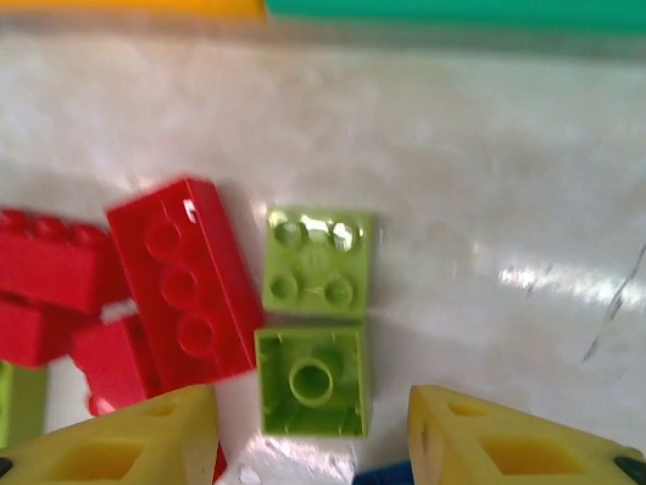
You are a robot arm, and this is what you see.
distance from camera to the light green lego at (311, 379): 146 millimeters
camera depth of the red lego at (184, 284): 148 millimeters
farther object (pixel (612, 122) | pixel (206, 165)): Pixel (206, 165)
deeper of pixel (29, 377) and pixel (500, 123): Pixel (29, 377)
